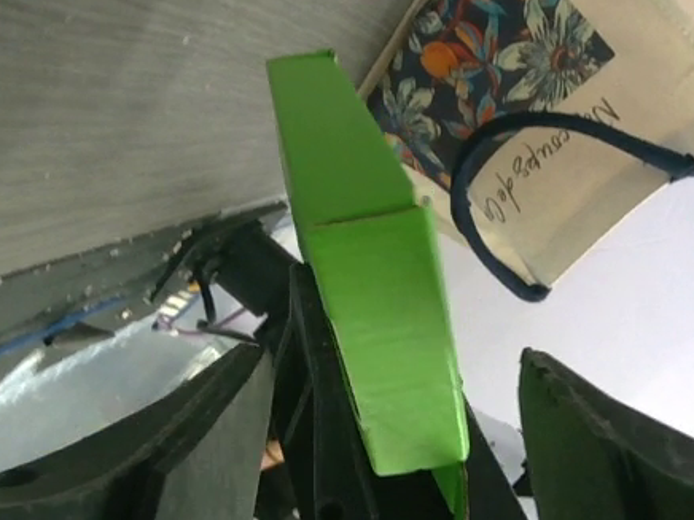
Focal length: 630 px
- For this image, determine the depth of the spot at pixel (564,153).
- ~44.9 centimeters
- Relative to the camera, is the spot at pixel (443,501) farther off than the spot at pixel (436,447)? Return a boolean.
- true
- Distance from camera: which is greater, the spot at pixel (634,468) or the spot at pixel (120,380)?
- the spot at pixel (120,380)
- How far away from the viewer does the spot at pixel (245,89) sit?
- ~35.7 centimeters
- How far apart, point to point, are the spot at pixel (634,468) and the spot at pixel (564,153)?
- ~41.6 centimeters
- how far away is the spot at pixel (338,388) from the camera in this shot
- ~20.5 centimeters
